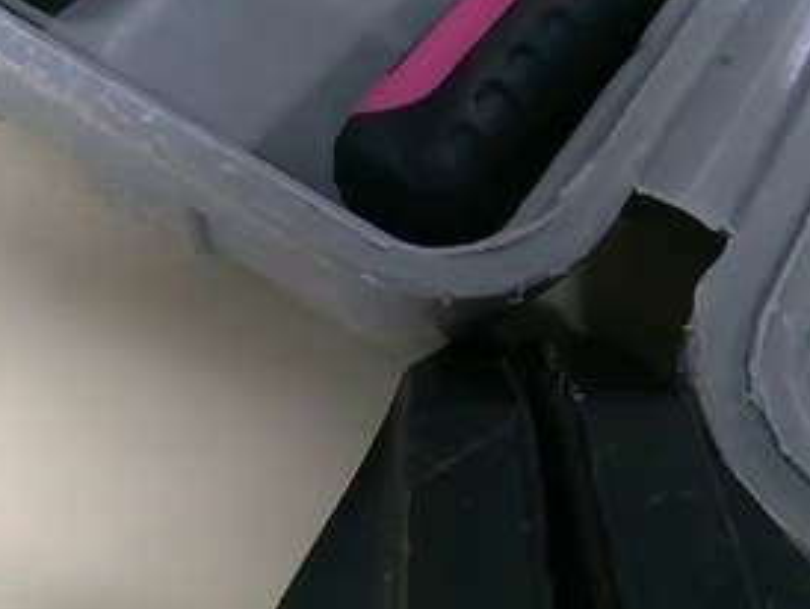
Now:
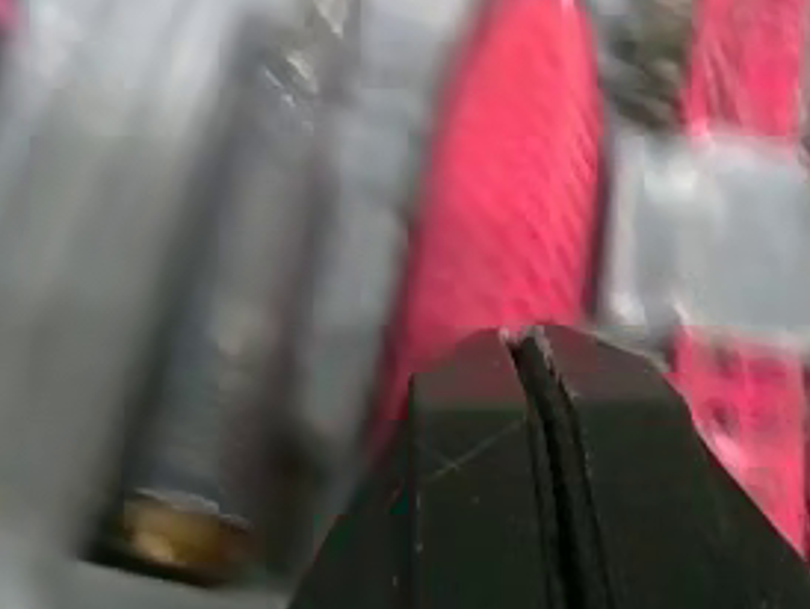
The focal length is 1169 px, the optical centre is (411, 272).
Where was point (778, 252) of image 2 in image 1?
out of view
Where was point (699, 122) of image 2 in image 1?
out of view
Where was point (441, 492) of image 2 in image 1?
on the gripper
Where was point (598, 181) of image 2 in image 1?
out of view
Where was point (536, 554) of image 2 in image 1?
on the gripper
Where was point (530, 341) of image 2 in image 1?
on the gripper
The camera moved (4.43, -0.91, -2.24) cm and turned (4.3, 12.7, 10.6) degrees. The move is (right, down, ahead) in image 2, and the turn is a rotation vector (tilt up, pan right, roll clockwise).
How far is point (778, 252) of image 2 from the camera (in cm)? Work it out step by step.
Match in image 1: out of view, so can't triangulate
Depth ≈ 14.3 cm
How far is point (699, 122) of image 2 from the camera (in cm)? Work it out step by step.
Match in image 1: out of view, so can't triangulate
Depth ≈ 15.2 cm
